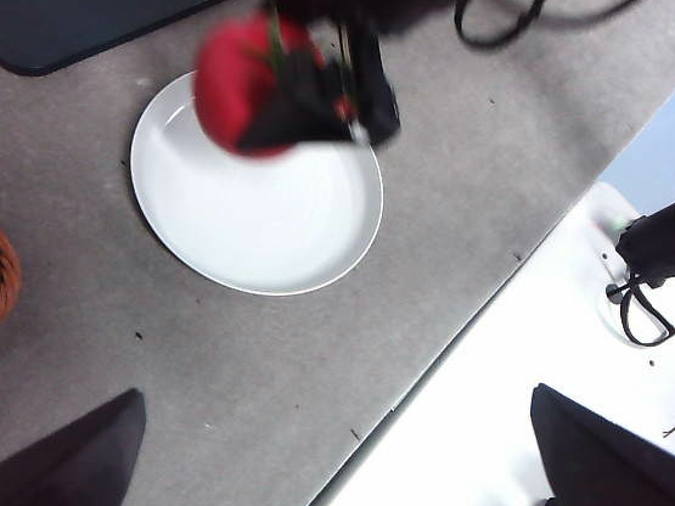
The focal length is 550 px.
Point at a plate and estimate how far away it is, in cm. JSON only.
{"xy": [280, 225], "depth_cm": 40.9}
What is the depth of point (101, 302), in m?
0.350
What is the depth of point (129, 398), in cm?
11.6
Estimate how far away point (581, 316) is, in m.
0.493
